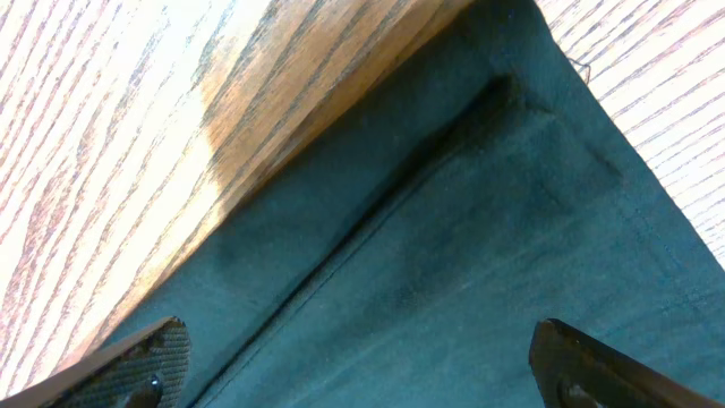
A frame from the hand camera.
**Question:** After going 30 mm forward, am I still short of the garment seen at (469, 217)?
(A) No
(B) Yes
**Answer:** B

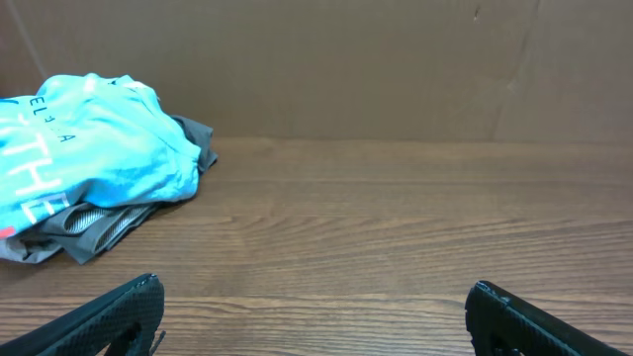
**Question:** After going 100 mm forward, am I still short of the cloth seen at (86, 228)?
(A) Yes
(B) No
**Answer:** A

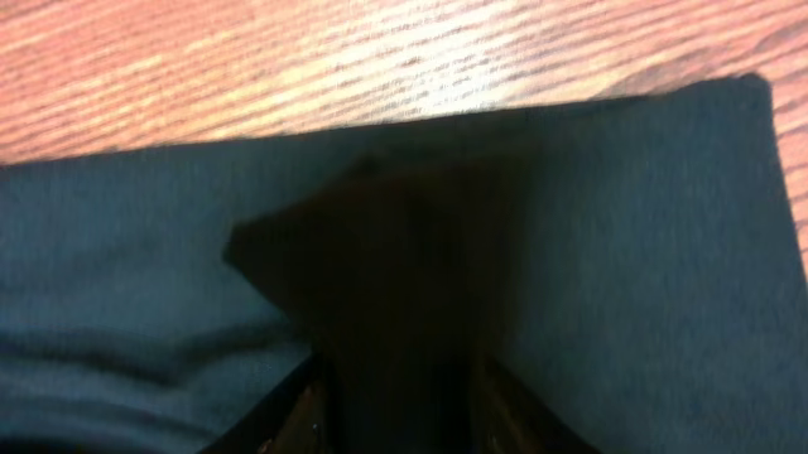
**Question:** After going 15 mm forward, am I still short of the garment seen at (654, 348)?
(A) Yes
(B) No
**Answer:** A

